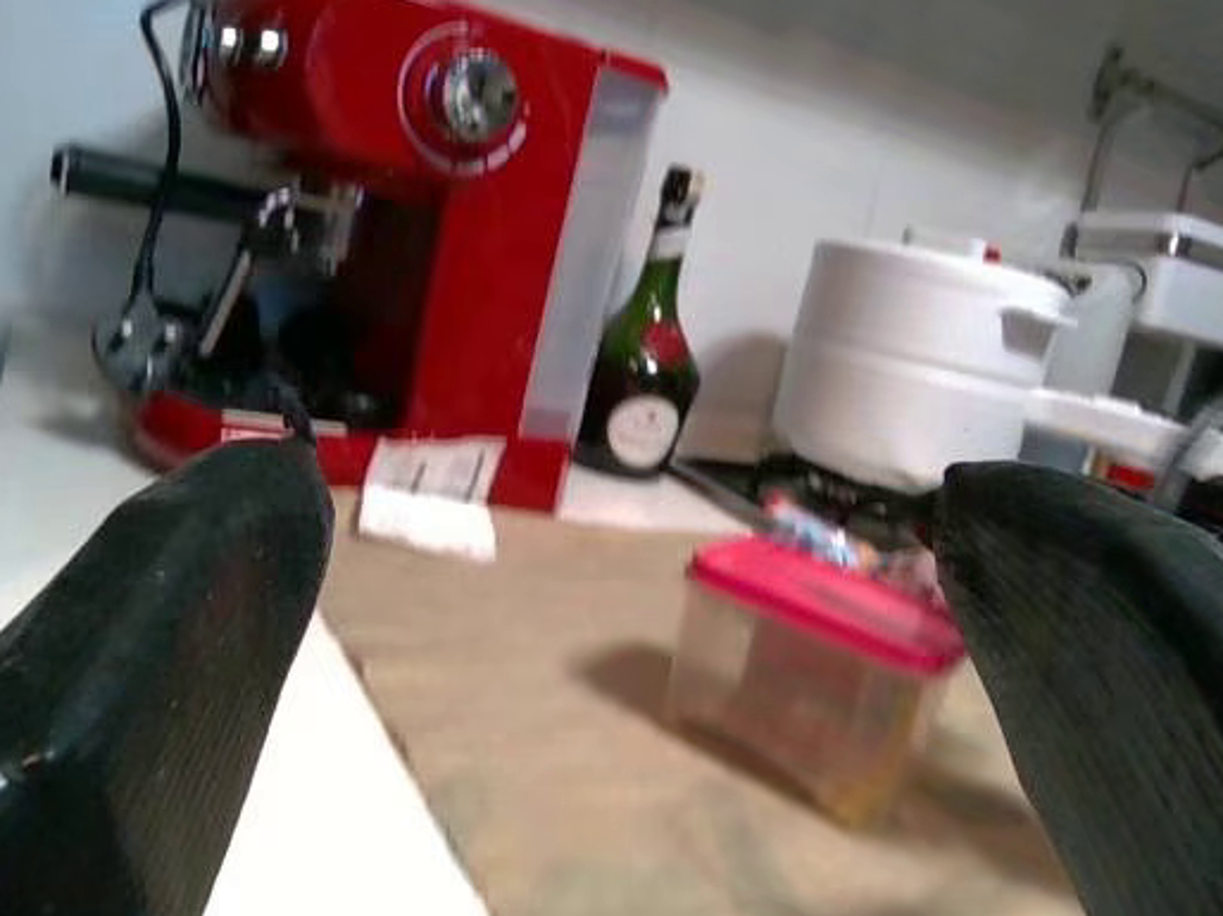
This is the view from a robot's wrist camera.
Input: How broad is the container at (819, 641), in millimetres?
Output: About 86 millimetres.
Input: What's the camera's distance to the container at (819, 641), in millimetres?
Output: I'd say 310 millimetres.
